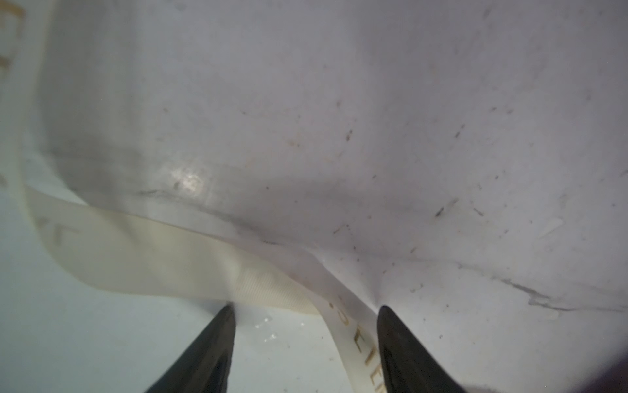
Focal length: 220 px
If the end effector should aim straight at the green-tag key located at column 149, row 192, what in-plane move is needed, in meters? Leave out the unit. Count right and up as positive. not found
